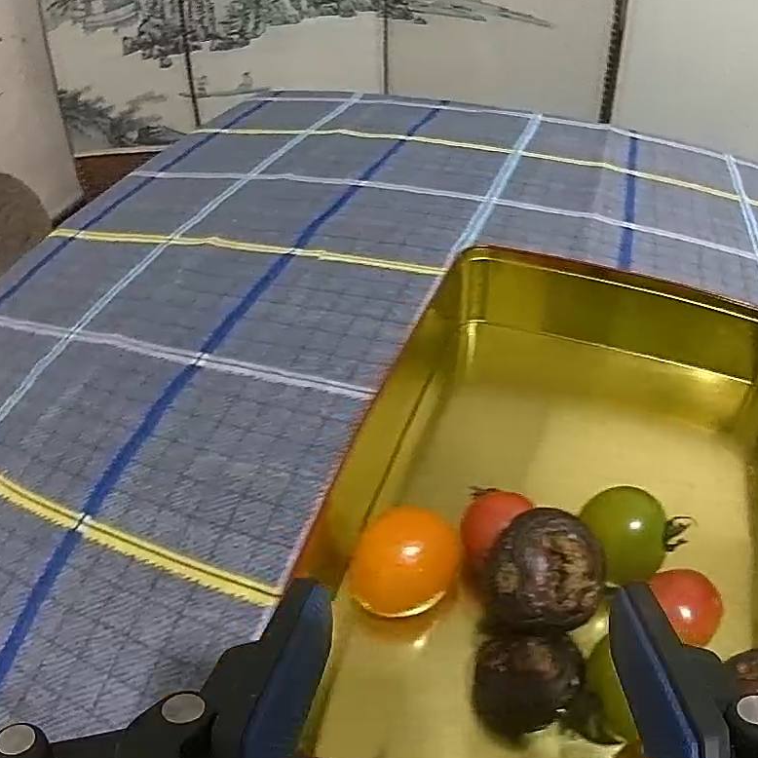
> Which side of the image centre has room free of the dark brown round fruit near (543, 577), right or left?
left
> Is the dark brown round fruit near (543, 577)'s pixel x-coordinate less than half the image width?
no
